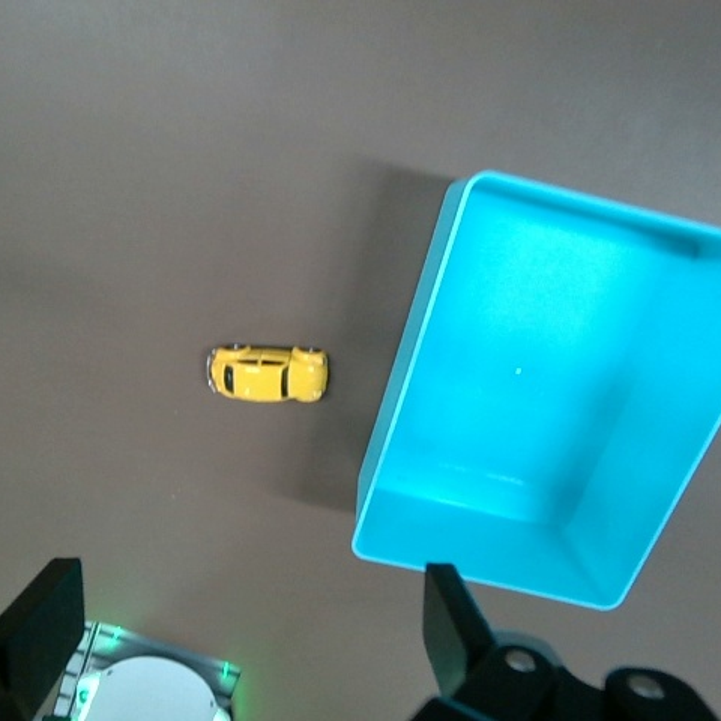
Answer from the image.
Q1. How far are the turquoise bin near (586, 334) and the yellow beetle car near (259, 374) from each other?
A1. Approximately 29.5 centimeters.

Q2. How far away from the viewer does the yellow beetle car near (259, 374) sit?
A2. Approximately 51.7 centimeters.

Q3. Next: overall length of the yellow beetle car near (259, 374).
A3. Approximately 11.0 centimeters.

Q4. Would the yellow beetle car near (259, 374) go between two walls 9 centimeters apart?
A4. Yes.

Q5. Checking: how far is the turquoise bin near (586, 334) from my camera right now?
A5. Approximately 51.8 centimeters.

